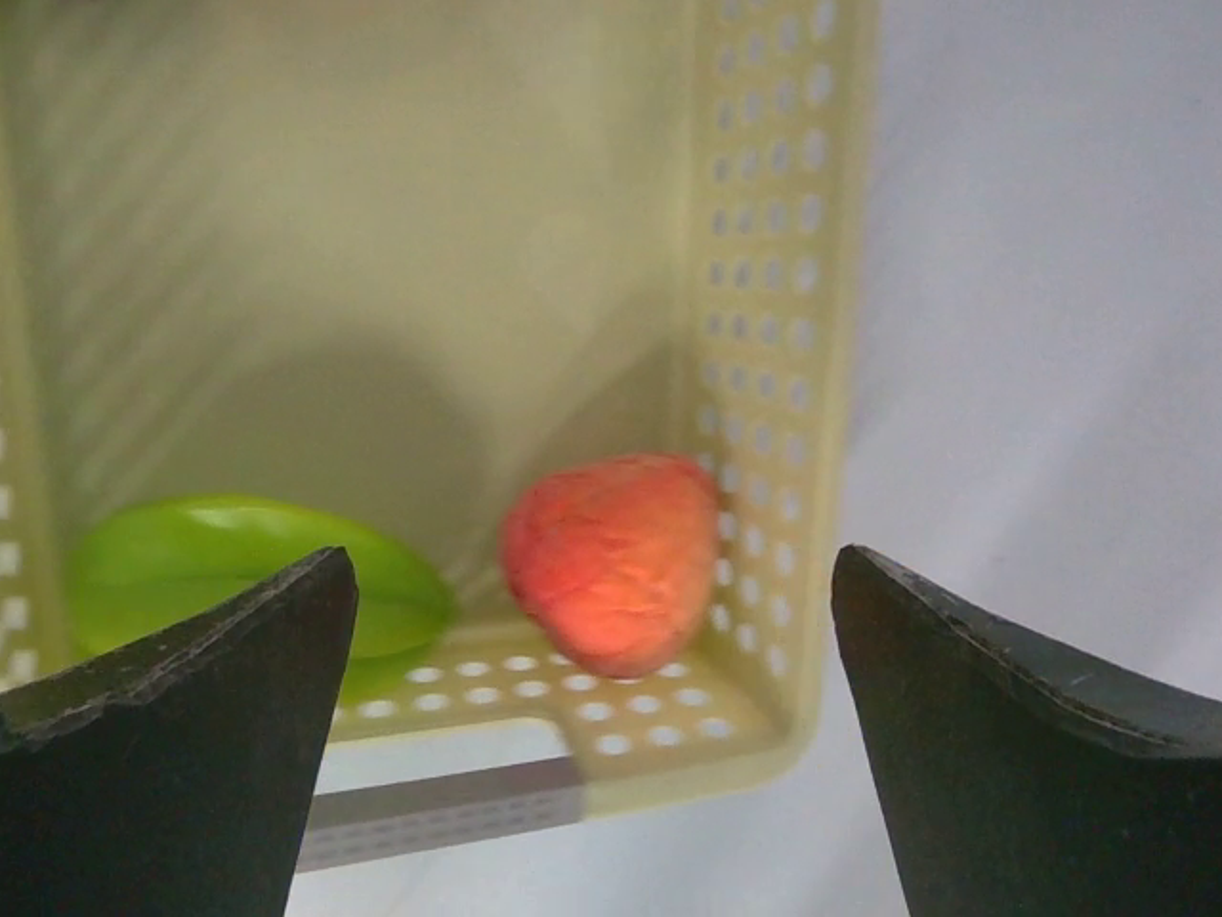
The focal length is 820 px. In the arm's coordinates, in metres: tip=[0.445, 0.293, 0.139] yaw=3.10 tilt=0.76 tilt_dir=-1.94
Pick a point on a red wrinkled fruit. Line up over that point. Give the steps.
Red wrinkled fruit: pixel (608, 553)
Where the gripper would land: (483, 455)
Error right in the image ≈ 0.023 m
Error up in the image ≈ -0.018 m
Image right, in the arm's axes = (cos(yaw), sin(yaw)) = (cos(3.10), sin(3.10)) = (-0.999, 0.042)
Image up, in the arm's axes = (-sin(yaw), cos(yaw)) = (-0.042, -0.999)
Move = error right · image right + error up · image up = 0.023 · (-0.999, 0.042) + (-0.018) · (-0.042, -0.999) = (-0.022, 0.019) m
New position = tip + move = (0.445, 0.293) + (-0.022, 0.019) = (0.423, 0.312) m
Distance to move = √((-0.022)² + 0.019²) = 0.029 m
Lined up already (within 0.02 m)? 0.029 ≥ 0.02, so no
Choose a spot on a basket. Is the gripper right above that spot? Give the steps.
Basket: pixel (354, 258)
Where the gripper would land: (483, 455)
Error right in the image ≈ -0.038 m
Error up in the image ≈ 0.059 m
Image right, in the arm's axes = (cos(yaw), sin(yaw)) = (cos(3.10), sin(3.10)) = (-0.999, 0.042)
Image up, in the arm's axes = (-sin(yaw), cos(yaw)) = (-0.042, -0.999)
Move = error right · image right + error up · image up = -0.038 · (-0.999, 0.042) + 0.059 · (-0.042, -0.999) = (0.035, -0.061) m
New position = tip + move = (0.445, 0.293) + (0.035, -0.061) = (0.480, 0.232) m
Distance to move = √(0.035² + (-0.061)²) = 0.070 m
Lined up (within 0.02 m)? 0.070 ≥ 0.02, so no
